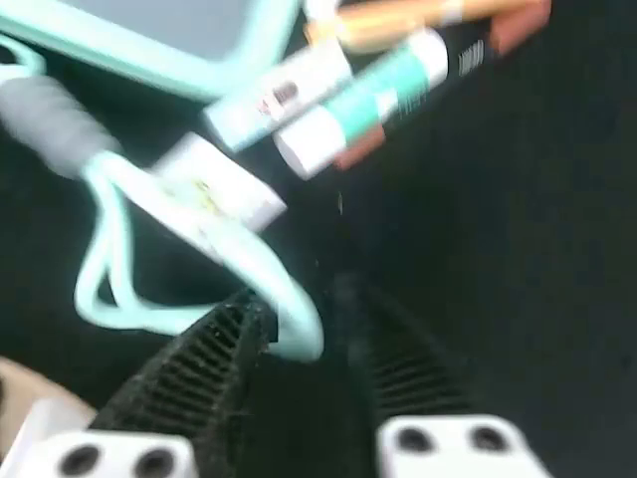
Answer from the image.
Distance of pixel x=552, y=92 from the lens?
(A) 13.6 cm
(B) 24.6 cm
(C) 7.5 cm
B
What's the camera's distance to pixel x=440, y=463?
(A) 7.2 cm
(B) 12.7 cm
A
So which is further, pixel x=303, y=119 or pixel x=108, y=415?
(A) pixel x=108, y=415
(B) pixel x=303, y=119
B
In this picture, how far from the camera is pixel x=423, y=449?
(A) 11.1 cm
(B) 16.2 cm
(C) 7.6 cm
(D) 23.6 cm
C
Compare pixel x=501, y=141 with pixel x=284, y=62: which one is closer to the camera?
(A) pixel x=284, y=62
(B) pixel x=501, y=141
A
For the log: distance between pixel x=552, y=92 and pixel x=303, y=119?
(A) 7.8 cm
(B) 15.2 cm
B
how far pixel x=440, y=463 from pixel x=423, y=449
0.5 cm.
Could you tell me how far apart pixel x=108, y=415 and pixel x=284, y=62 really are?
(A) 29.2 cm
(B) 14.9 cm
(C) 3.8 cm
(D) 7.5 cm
B
